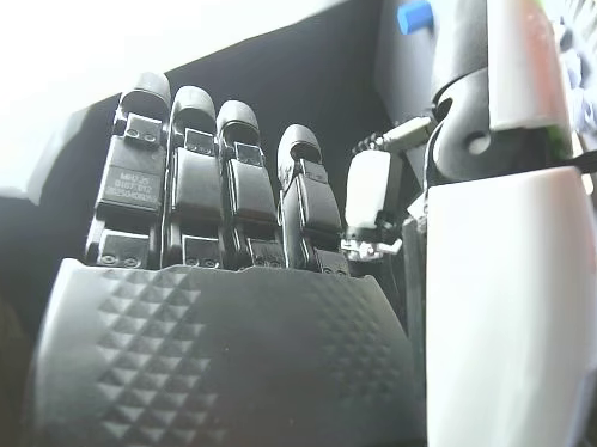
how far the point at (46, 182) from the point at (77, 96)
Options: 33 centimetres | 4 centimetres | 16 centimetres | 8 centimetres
16 centimetres

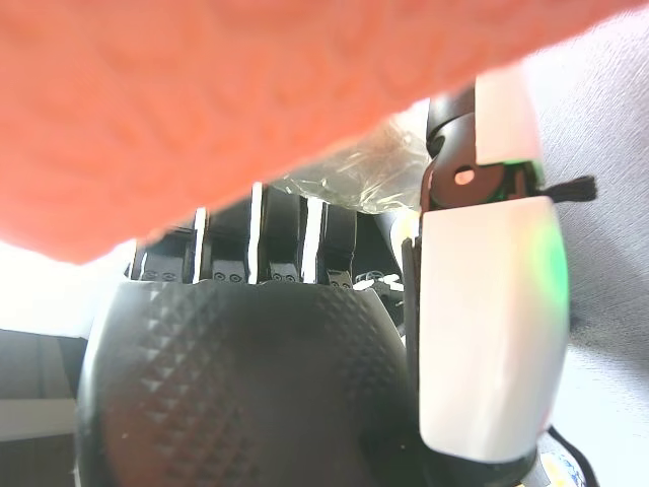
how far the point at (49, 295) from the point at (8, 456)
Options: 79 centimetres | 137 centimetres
137 centimetres

